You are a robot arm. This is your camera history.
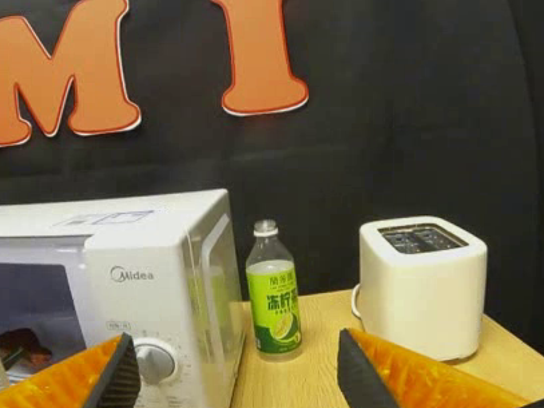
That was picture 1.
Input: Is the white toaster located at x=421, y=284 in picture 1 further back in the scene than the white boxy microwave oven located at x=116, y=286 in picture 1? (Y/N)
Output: Y
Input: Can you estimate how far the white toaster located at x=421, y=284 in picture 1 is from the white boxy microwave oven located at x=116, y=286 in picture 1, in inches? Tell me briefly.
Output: Around 11 inches.
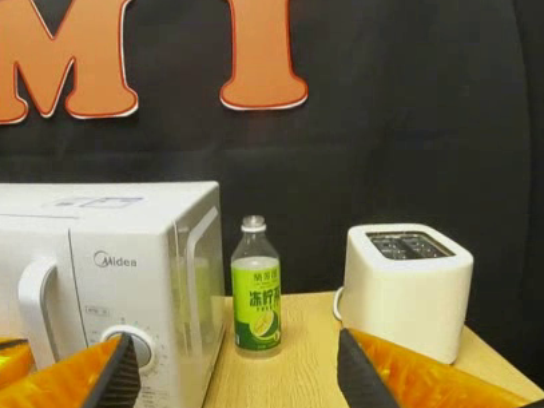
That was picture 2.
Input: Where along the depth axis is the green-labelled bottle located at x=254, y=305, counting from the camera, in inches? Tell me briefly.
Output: 20 inches or so.
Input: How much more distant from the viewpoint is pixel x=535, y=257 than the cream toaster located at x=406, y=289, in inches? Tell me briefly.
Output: I'd say 13 inches.
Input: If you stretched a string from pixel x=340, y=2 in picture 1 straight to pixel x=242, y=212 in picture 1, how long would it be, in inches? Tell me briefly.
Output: Just about 18 inches.
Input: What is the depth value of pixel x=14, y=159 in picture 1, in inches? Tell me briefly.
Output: Estimated at 29 inches.
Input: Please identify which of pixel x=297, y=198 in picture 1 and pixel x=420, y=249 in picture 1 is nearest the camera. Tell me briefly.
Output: Going with pixel x=420, y=249 in picture 1.
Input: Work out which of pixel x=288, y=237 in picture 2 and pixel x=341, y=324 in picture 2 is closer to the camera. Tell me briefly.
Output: Should be pixel x=341, y=324 in picture 2.
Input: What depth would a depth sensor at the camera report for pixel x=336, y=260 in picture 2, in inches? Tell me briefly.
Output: It's 30 inches away.
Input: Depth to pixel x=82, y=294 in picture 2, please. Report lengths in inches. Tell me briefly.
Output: It's 11 inches away.
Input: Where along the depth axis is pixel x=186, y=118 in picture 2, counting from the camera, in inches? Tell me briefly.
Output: 28 inches, roughly.
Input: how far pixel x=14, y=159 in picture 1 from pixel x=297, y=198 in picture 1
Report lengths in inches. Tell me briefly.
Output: Roughly 23 inches.
